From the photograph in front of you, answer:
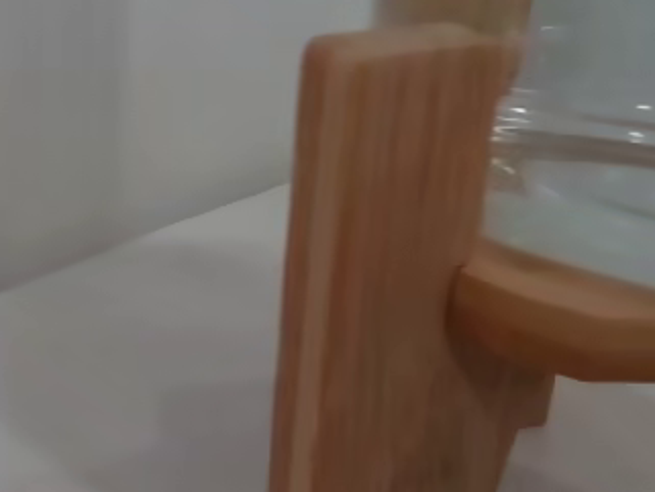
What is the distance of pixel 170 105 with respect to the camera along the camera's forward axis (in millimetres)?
490

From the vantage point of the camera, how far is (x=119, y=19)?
1.473ft

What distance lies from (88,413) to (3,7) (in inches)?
5.38

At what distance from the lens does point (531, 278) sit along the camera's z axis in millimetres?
231

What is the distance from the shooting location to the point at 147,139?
0.487 metres

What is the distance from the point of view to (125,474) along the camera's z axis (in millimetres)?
350

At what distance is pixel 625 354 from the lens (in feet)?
0.716

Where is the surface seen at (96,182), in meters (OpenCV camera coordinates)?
(-0.088, -0.024, 0.471)

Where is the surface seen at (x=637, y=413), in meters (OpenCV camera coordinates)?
(0.100, 0.054, 0.418)

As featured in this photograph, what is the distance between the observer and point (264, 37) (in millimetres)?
525

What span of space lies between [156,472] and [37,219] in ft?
0.450

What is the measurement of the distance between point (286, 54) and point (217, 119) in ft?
0.161

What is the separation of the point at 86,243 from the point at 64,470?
0.147 m

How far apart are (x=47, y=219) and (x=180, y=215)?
0.251 ft

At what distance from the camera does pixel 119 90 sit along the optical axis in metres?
0.463

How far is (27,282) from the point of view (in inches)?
18.14

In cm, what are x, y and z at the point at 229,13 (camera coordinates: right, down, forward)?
(-4.0, -9.5, 49.9)
